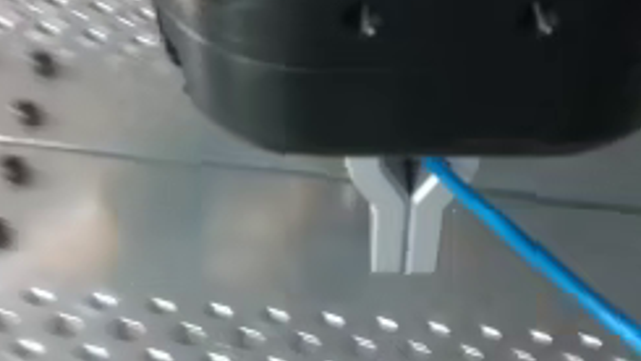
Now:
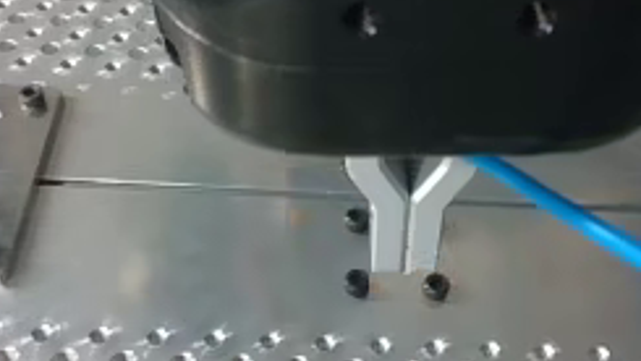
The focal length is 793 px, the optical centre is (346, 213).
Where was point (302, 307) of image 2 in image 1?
out of view
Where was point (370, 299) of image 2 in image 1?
out of view
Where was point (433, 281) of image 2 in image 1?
out of view
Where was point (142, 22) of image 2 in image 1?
out of view
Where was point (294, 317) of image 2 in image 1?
out of view
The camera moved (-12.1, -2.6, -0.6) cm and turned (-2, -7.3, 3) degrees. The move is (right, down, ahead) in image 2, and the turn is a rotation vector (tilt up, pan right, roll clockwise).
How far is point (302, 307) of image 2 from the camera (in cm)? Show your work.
Match in image 1: out of view, so can't triangulate
Depth by eye ≈ 29.5 cm
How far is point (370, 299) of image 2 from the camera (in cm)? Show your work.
Match in image 1: out of view, so can't triangulate
Depth by eye ≈ 29.9 cm
